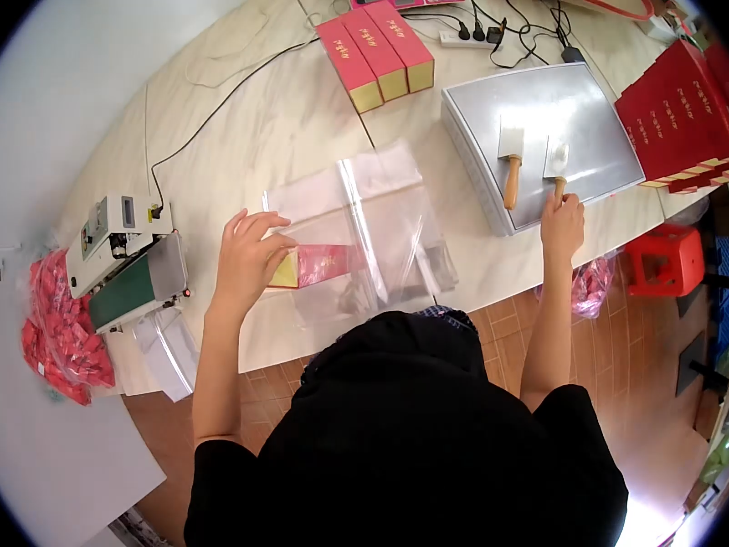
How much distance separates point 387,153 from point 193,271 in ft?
2.12

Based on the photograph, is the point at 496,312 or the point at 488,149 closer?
the point at 488,149

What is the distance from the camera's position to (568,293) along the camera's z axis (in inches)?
12.89

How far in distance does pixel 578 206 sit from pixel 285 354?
73.0cm

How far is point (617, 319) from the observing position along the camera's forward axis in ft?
3.67

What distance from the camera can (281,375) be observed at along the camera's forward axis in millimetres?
1519

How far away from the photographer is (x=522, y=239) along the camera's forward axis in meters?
0.57

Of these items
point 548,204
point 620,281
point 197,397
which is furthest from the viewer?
point 620,281

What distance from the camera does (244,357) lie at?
28.48 inches

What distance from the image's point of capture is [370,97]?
1.742ft

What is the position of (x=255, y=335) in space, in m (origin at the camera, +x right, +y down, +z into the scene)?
(-0.293, 0.165, 0.700)

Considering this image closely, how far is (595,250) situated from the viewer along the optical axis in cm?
51.6

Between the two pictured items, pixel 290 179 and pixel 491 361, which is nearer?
pixel 290 179

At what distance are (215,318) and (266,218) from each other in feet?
0.46

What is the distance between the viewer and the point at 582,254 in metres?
0.51

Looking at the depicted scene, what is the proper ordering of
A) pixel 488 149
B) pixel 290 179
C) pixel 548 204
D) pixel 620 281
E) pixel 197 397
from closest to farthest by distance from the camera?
1. pixel 197 397
2. pixel 548 204
3. pixel 488 149
4. pixel 290 179
5. pixel 620 281

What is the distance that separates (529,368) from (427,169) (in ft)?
1.50

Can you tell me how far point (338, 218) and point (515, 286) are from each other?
1.447 ft

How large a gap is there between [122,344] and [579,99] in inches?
64.91

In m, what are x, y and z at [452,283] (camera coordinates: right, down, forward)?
(0.197, 0.023, 0.611)

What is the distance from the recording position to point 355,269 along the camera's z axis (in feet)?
2.10

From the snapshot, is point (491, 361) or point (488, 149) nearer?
point (488, 149)

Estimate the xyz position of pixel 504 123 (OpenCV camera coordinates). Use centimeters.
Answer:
(26.4, -28.4, 42.9)
